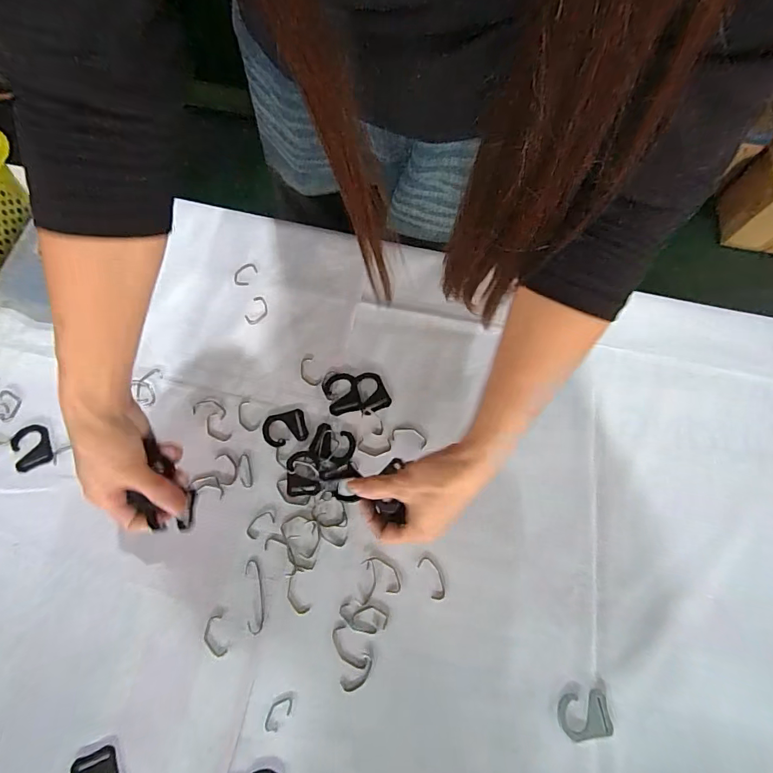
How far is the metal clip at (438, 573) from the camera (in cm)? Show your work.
Edges: (423, 555), (443, 600)
Physical size ≈ 4.5 cm
Apparent size = sqrt((443 - 423)^2 + (600 - 555)^2) = 49 px
Focal length ≈ 430 px
Depth = focal length * physical size / apparent size = 430 * 4.5 / 49 = 39.5 cm
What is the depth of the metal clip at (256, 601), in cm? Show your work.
Edges: (254, 558), (257, 635)
Physical size ≈ 7.1 cm
Apparent size = sqrt((257 - 254)^2 + (635 - 558)^2) = 77 px
Depth = focal length * physical size / apparent size = 430 * 7.1 / 77 = 39.6 cm
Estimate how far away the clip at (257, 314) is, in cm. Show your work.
Edges: (264, 297), (251, 325)
Physical size ≈ 3.5 cm
Apparent size = sqrt((264 - 251)^2 + (325 - 297)^2) = 31 px
Depth = focal length * physical size / apparent size = 430 * 3.5 / 31 = 48.5 cm
